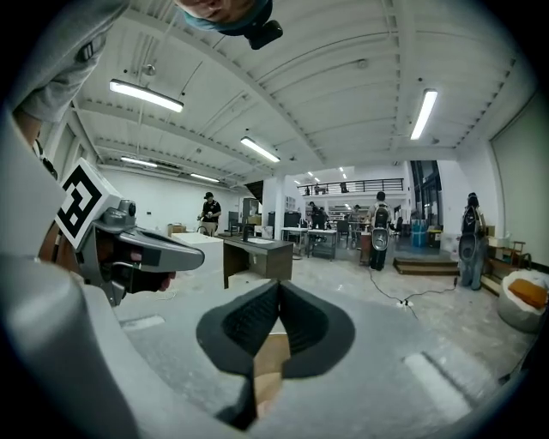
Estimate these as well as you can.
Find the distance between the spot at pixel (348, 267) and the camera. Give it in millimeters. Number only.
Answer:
2634
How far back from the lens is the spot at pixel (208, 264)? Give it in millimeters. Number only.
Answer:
2126
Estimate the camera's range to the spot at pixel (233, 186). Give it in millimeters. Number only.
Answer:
5415
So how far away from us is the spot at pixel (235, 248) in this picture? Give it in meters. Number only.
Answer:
1.730
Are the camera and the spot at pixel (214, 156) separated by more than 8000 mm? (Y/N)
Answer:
N.
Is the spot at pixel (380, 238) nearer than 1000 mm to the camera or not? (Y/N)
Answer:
N.
